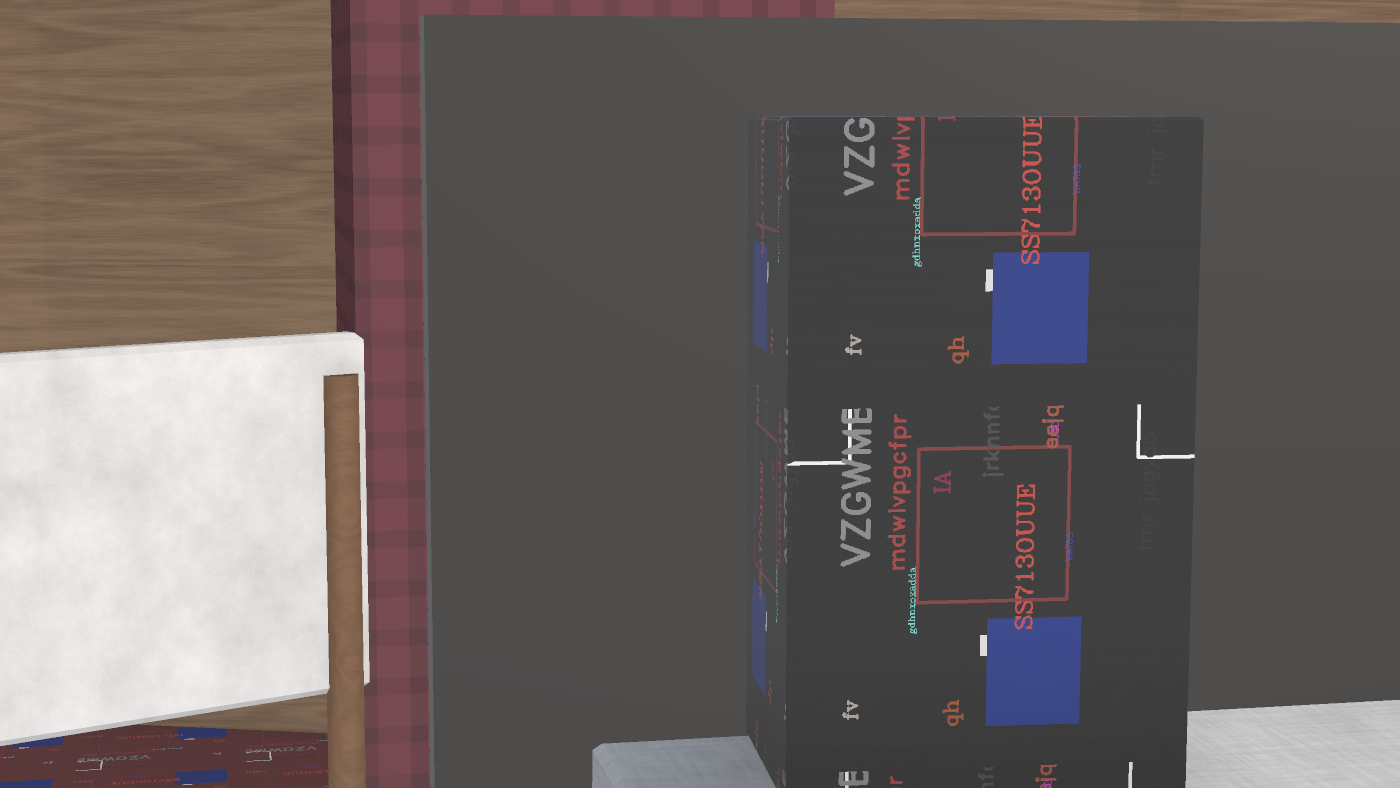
depth reading for the box at (971, 449) (millimetres)	512
the surface at (216, 581) distance from viewpoint (millimetres)	1686
direct distance the box at (971, 449)–the surface at (257, 713) (millimetres)	3430
more distant of the surface at (257, 713) / the surface at (782, 128)	surface at (257, 713)
the surface at (1158, 481) depth (from camera) (millimetres)	518
shallower of the surface at (1167, 664) and the surface at (930, 34)	surface at (1167, 664)
estimated depth of the surface at (399, 777) (millimetres)	2708
